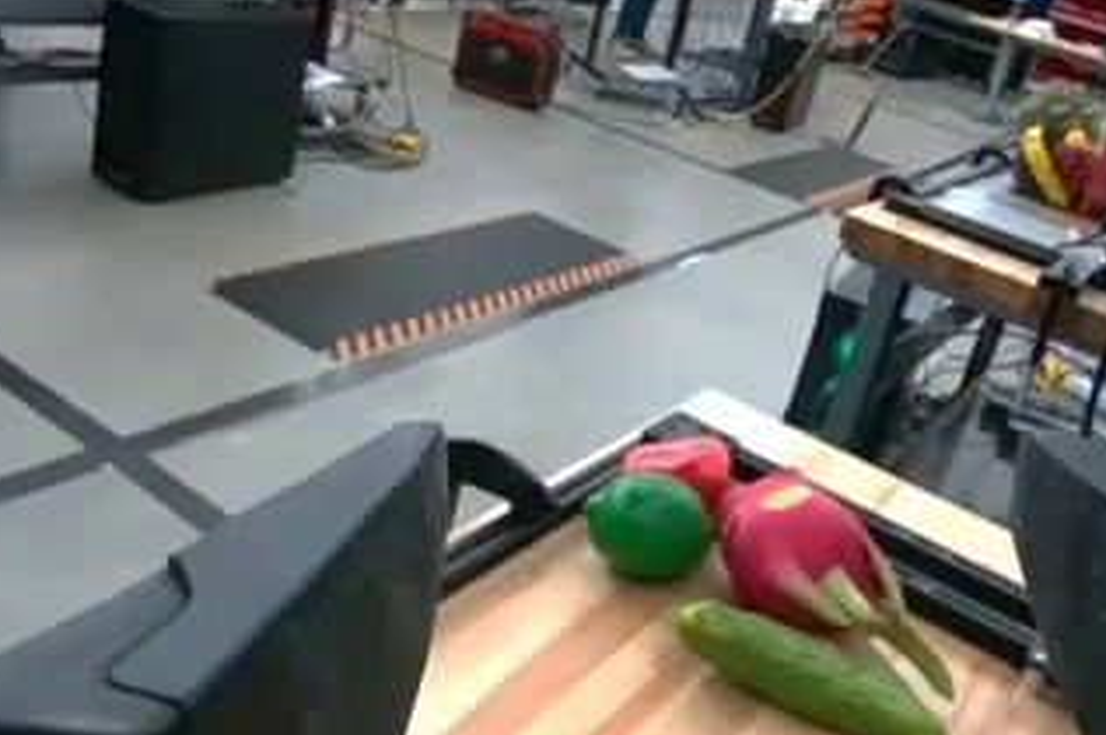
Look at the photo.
Hey, how wide's the lime? Tell me briefly. Answer: 7.7 centimetres, roughly.
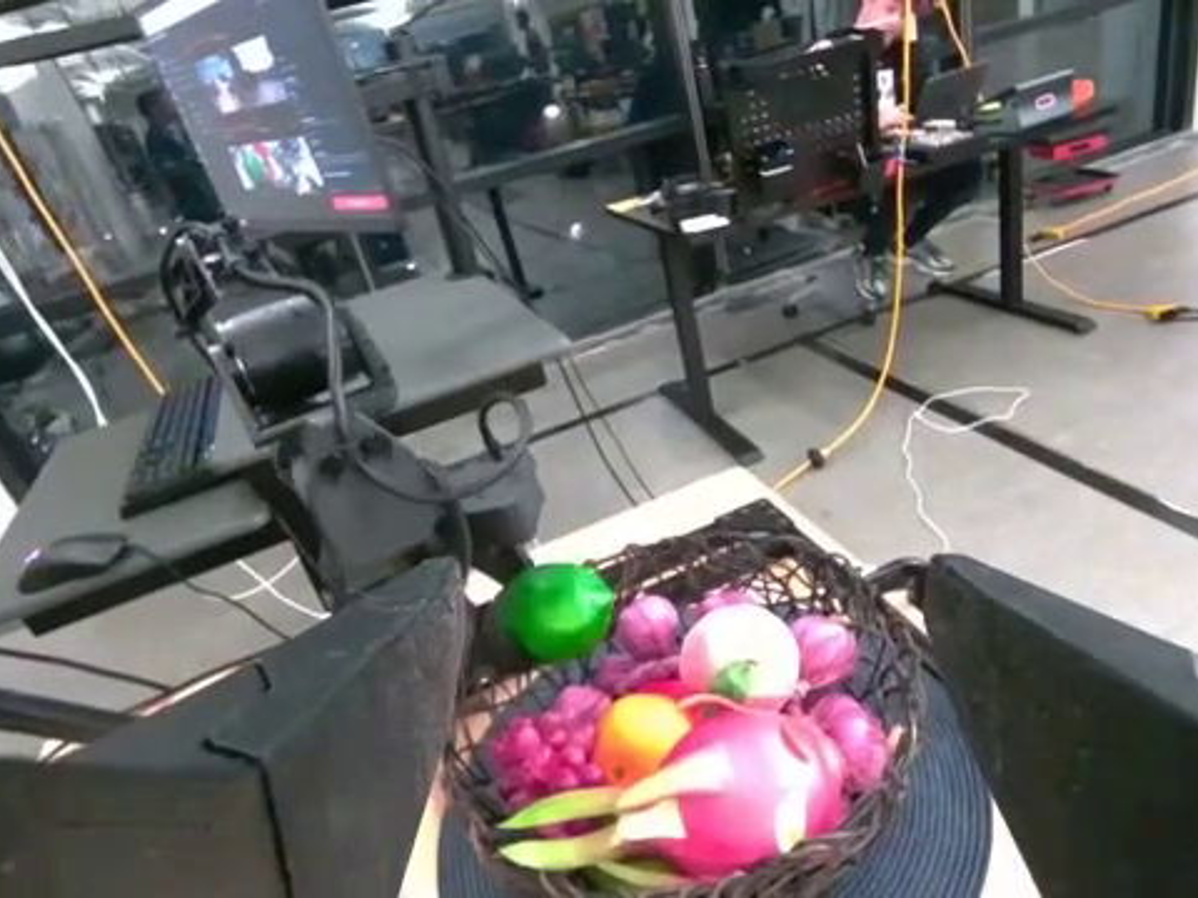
Hey, how wide's the green fruit at (555, 602)? Tell me briefly. Answer: 7.0 centimetres, roughly.
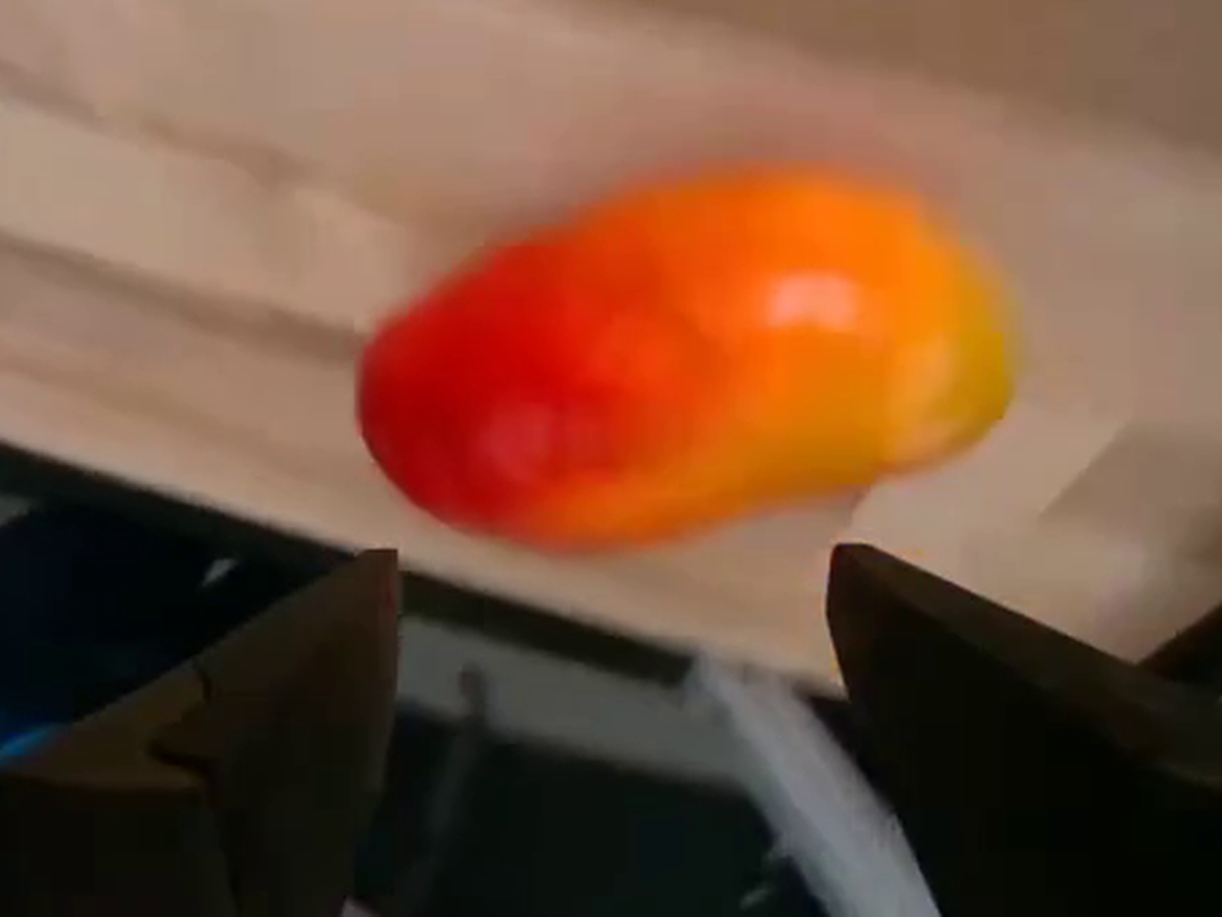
Hey, how wide's the mango? Tell me briefly. Answer: 6.0 centimetres, roughly.
